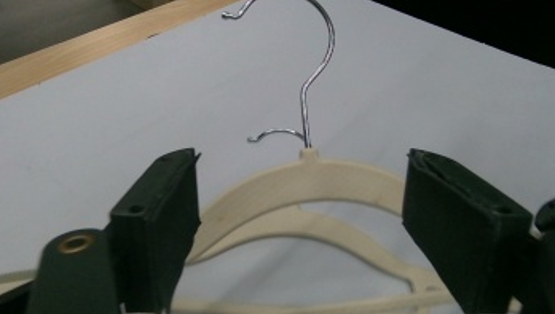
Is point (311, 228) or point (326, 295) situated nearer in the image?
point (326, 295)

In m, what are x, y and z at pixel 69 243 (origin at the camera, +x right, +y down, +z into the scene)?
(-0.041, 0.017, 0.067)

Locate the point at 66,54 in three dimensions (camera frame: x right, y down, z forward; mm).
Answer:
(-242, -117, 384)

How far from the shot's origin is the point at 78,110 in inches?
11.62

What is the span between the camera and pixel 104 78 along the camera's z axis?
0.33 metres

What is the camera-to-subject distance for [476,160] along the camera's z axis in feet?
0.93

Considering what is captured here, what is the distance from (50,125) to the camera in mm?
281

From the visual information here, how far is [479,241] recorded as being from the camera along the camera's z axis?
0.257 ft

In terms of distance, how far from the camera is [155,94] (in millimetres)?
315

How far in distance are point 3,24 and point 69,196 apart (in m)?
1.80

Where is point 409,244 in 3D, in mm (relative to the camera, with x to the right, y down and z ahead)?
(85, 57, 229)

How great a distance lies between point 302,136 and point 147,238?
0.23 m

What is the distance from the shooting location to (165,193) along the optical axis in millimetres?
76

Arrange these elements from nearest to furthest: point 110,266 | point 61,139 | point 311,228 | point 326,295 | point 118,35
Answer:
point 110,266
point 326,295
point 311,228
point 61,139
point 118,35

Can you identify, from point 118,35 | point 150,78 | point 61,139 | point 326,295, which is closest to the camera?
point 326,295

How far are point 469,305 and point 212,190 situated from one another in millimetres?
190

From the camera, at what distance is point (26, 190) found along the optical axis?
0.24 metres

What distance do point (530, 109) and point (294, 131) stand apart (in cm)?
22.8

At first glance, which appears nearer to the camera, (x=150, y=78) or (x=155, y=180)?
(x=155, y=180)

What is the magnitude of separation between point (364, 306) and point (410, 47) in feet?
1.00

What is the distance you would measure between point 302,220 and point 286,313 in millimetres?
61

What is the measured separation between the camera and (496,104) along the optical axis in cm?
33.2

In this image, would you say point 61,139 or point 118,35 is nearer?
point 61,139
